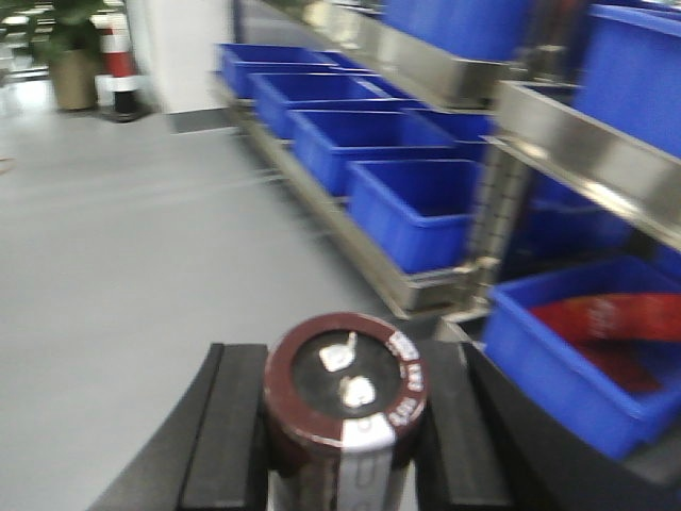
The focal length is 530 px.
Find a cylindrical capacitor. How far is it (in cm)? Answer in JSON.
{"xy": [346, 389], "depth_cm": 10.1}
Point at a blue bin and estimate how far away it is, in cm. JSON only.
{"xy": [431, 207], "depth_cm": 163.5}
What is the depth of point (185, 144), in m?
2.59
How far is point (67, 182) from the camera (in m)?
2.27
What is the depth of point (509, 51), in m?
1.05
